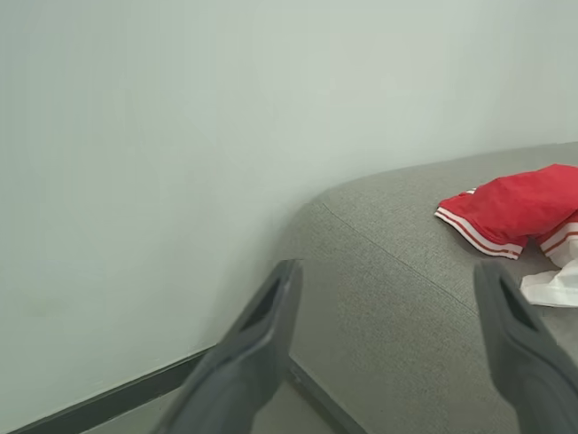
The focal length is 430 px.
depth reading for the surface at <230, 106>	52.7 centimetres
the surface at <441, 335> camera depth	41.1 centimetres
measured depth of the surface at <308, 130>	60.6 centimetres
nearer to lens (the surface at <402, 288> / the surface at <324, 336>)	The surface at <402, 288>
